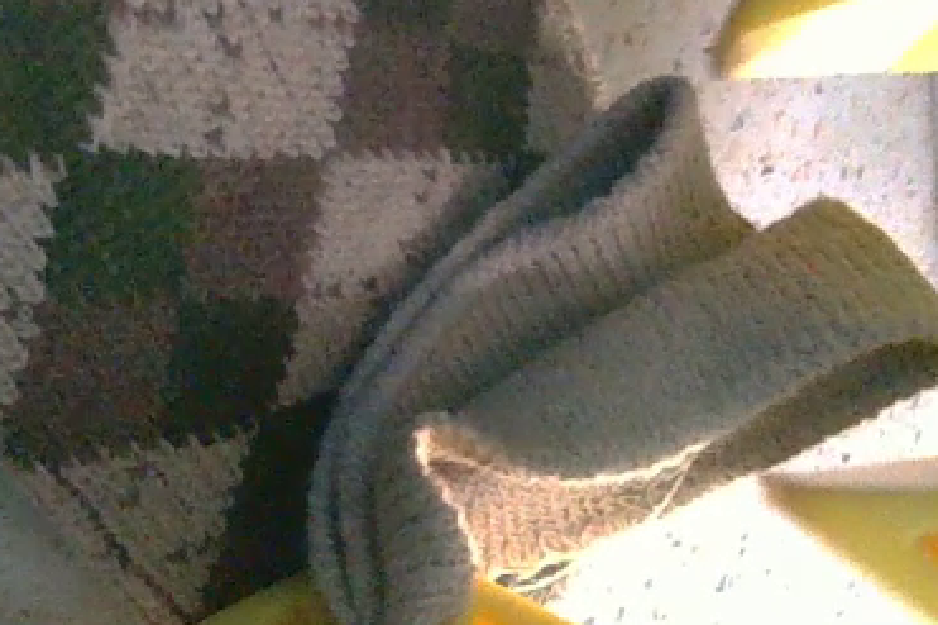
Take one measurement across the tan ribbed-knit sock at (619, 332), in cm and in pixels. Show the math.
Physical span ~ 5.6 cm
Endpoints: (312, 513), (835, 206)
Span in pixels = sqrt((835 - 312)**2 + (513 - 206)**2) = 606 px
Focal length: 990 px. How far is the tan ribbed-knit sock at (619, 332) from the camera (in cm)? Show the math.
Depth = focal length * physical span / span in pixels = 990 * 5.6 / 606 = 9.1 cm
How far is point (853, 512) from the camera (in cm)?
8.2
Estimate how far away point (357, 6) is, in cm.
9.5
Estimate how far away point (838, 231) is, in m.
0.090
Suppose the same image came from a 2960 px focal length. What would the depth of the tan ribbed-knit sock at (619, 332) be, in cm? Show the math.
Depth = focal length * physical span / span in pixels = 2960 * 5.6 / 606 = 27.4 cm
